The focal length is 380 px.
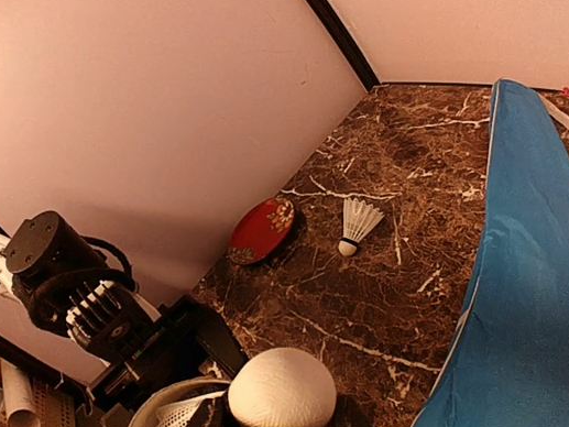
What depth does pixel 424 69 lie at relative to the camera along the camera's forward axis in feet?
2.41

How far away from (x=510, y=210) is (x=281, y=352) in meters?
0.39

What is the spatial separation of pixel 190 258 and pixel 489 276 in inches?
23.20

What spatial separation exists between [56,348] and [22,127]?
0.46 m

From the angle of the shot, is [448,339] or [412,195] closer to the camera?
[448,339]

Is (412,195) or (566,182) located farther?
(412,195)

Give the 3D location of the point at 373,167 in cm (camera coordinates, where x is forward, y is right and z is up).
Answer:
(65.2, 15.7, 8.1)

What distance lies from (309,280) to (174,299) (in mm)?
362

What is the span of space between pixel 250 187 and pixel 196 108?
0.679ft

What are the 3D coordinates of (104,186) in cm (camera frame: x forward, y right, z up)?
(64.9, -33.6, 5.2)

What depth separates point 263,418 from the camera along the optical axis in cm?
7.7

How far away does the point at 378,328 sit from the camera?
43.9 centimetres

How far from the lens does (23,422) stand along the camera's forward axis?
0.51 meters

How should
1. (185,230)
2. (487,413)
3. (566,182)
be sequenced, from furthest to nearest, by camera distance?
(185,230) > (566,182) > (487,413)

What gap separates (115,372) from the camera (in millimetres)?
211

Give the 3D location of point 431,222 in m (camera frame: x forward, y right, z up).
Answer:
(0.494, 0.203, -0.012)

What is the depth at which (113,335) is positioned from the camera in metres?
0.17

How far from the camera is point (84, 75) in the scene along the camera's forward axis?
582 mm

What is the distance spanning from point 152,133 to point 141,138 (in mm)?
23

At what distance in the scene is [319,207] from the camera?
672 millimetres

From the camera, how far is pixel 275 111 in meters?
0.80

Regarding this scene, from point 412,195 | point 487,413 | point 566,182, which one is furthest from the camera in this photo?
point 412,195
